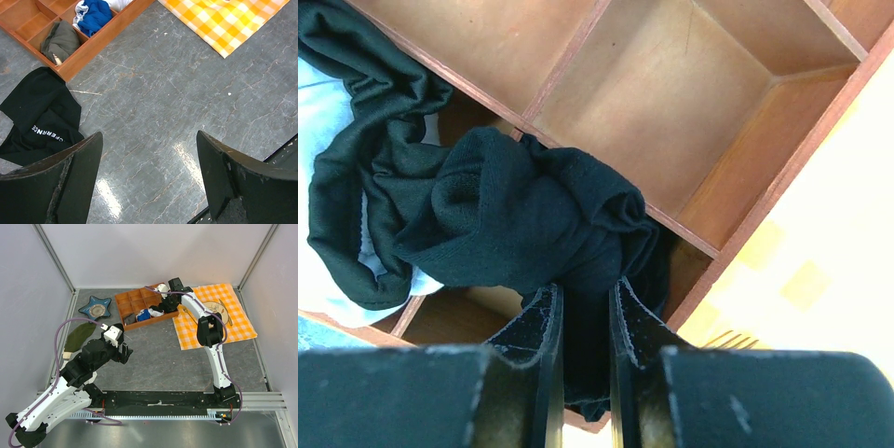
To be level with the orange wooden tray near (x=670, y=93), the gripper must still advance 6.5 cm.
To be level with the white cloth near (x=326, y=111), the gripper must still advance 1.2 cm.
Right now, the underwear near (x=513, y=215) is 6.0 cm from the gripper tips.
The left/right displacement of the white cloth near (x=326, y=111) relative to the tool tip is 7.6 cm left.
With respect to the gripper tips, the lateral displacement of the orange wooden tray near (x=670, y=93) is 3.6 cm right.
